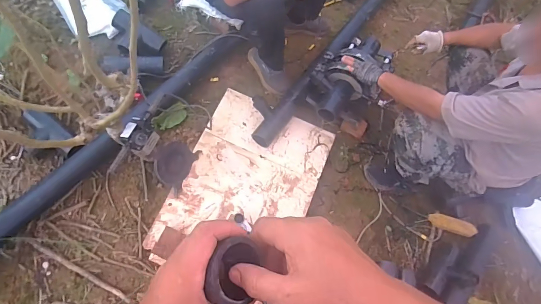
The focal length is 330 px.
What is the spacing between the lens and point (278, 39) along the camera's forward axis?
1.297 meters

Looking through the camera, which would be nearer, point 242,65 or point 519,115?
point 519,115

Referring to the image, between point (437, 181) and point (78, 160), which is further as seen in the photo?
point (437, 181)

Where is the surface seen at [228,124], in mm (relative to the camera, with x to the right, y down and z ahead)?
(-184, -120, 1454)

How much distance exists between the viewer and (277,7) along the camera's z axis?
1.211 m

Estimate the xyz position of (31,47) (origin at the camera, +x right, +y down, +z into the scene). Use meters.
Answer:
(-1.017, -0.443, 1.400)

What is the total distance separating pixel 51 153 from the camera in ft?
4.297

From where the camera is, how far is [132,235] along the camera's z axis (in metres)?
1.265

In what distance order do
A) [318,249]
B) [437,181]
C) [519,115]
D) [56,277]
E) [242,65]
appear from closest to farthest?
1. [318,249]
2. [519,115]
3. [56,277]
4. [437,181]
5. [242,65]

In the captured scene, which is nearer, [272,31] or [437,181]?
[272,31]

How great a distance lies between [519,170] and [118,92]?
1.297 metres

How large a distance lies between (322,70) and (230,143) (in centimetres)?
49.3

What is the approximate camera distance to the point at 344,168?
58.50 inches

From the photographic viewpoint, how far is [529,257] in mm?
1454

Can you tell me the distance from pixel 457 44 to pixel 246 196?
1.012 m

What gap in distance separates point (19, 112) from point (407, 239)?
1.745 metres

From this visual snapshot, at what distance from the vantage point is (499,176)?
1138 mm

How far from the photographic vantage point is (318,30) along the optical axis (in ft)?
5.665

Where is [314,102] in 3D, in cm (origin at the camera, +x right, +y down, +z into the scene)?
(20.3, -22.6, 151.8)

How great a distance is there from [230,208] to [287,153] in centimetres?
33.8

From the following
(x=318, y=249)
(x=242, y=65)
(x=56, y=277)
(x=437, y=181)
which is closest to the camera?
(x=318, y=249)

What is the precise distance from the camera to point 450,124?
1045 millimetres

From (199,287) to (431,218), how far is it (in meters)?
1.438
